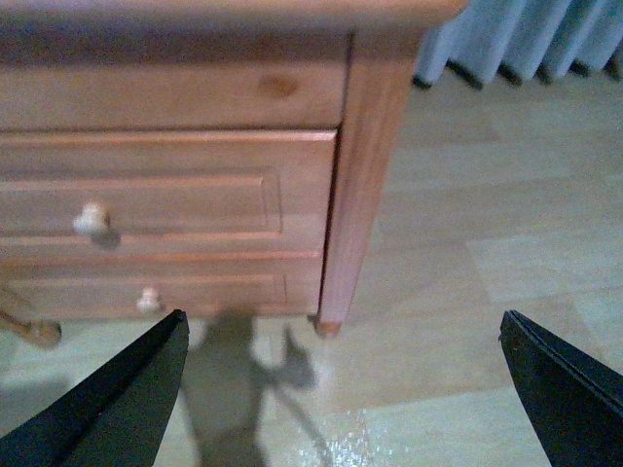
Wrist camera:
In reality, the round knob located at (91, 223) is 27 millimeters wide.
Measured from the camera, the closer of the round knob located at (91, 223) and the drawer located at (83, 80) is the drawer.
